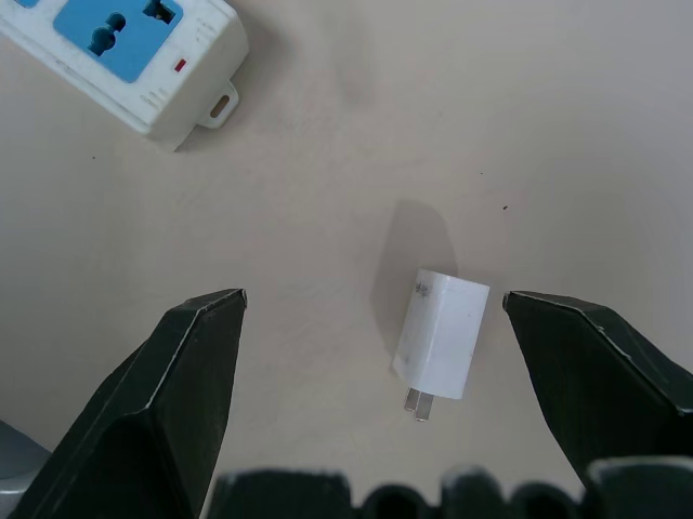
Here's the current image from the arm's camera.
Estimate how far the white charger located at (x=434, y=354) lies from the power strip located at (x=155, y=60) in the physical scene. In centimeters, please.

approx 15.5cm

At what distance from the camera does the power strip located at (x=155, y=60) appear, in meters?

I'd estimate 0.152m.

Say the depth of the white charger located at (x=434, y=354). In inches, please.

6.9in or so.

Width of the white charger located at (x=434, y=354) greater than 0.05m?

No

